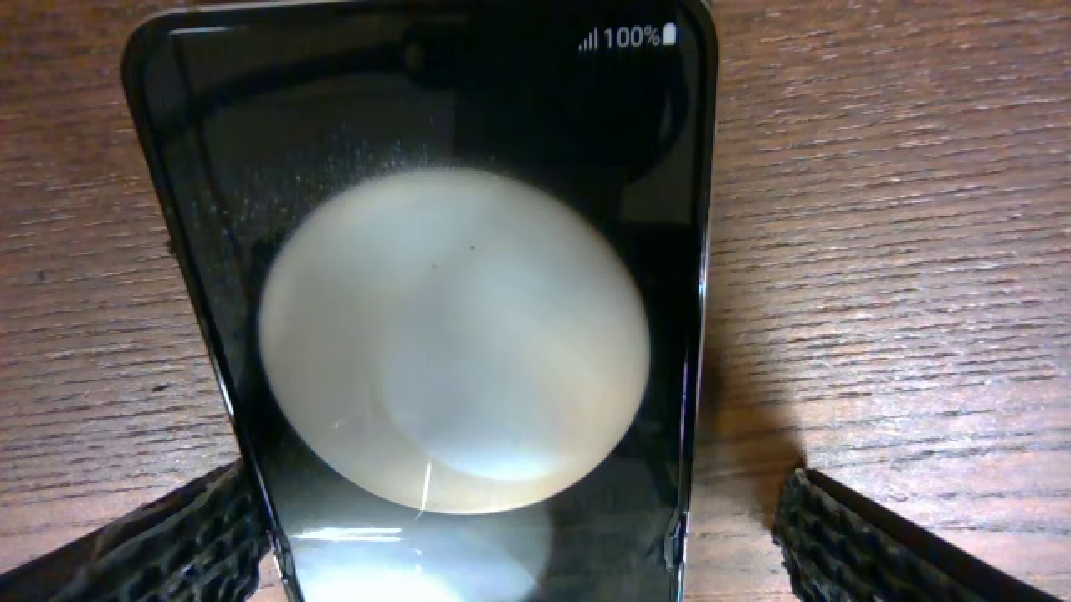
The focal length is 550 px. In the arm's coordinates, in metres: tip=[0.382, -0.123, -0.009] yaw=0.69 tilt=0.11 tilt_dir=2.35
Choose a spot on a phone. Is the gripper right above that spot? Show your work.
Phone: pixel (298, 99)
Going straight down, the gripper lands at: (531, 494)
Offset right in the picture: about -0.030 m
Offset up in the picture: about 0.065 m
Picture right, in the arm's axes = (cos(yaw), sin(yaw)) = (cos(0.69), sin(0.69)) = (0.771, 0.637)
Picture up, in the arm's axes = (-sin(yaw), cos(yaw)) = (-0.637, 0.771)
Move = offset right * picture right + offset up * picture up = -0.030 * (0.771, 0.637) + 0.065 * (-0.637, 0.771) = (-0.065, 0.031) m
New position = tip + move = (0.382, -0.123) + (-0.065, 0.031) = (0.317, -0.092) m
Length of the move = sqrt((-0.065)^2 + 0.031^2) = 0.072 m
Lined up (within 0.02 m)? 0.072 >= 0.02, so no
